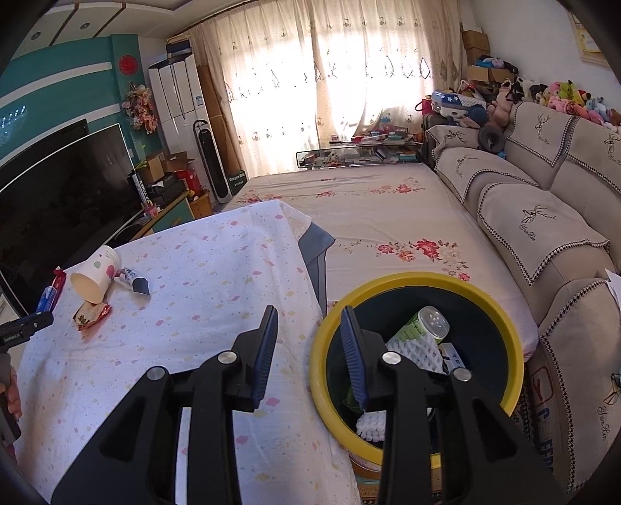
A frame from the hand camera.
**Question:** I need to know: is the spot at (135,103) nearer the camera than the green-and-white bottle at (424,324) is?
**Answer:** No

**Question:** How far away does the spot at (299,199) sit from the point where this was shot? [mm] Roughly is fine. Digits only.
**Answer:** 1719

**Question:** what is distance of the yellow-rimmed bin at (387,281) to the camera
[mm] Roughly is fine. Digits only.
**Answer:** 283

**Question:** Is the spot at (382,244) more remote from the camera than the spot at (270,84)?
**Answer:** No

